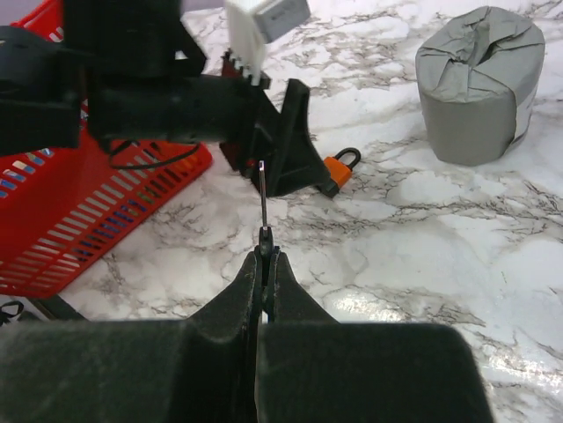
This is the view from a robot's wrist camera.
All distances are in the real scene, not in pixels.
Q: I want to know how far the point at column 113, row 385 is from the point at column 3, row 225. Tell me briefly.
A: About 21.2 in.
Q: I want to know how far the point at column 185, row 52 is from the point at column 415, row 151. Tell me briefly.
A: About 11.6 in.
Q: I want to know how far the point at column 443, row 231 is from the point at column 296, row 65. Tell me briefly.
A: About 15.1 in.
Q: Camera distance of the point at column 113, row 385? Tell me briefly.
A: 1.2 in or so.
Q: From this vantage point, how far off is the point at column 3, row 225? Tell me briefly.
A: Around 17.4 in.
